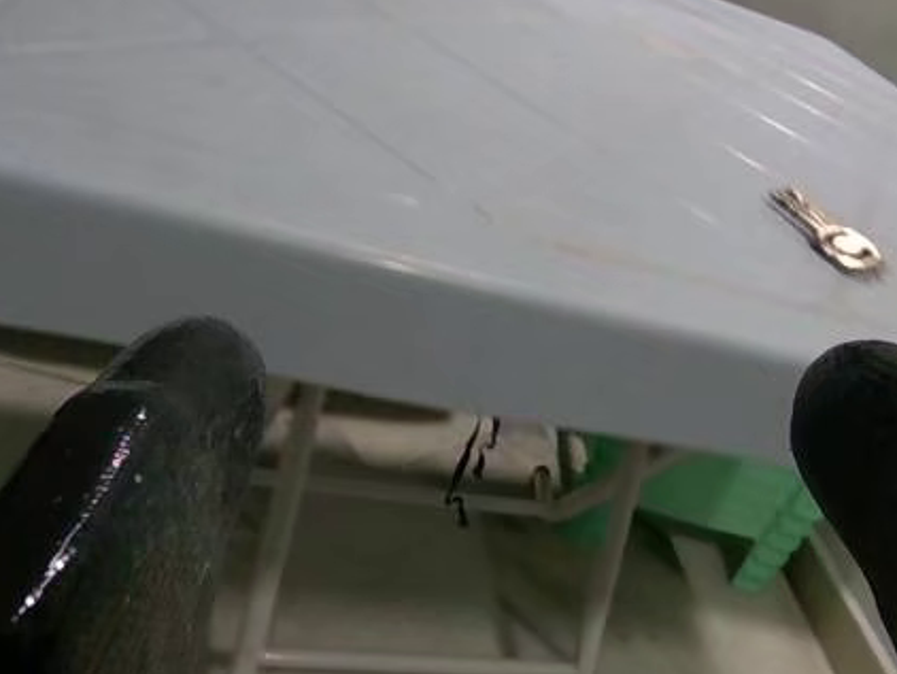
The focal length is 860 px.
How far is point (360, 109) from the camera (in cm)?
30.1
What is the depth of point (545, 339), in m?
0.230
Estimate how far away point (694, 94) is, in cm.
50.6
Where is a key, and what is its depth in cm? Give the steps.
Position in the image: (840, 243)
Edges: (769, 196), (878, 270)
Apparent size = sqrt((878 - 769)^2 + (270 - 196)^2) = 132 px
Physical size: about 5.8 cm
Distance from the camera = focal length * physical size / apparent size = 860 * 5.8 / 132 = 37.8 cm
